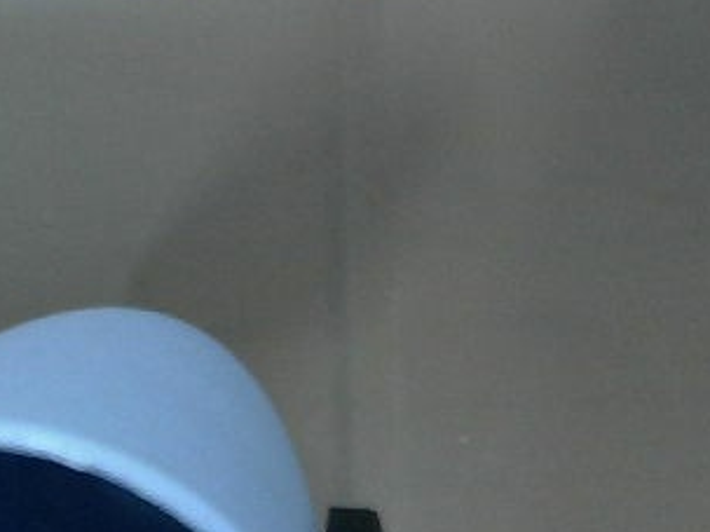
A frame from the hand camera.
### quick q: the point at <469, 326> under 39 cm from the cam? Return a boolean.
True

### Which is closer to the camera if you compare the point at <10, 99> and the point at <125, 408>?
The point at <125, 408>.

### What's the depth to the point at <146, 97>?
25.3 cm.

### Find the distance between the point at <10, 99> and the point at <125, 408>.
12.7 cm.

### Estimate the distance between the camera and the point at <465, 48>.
26.1 cm.

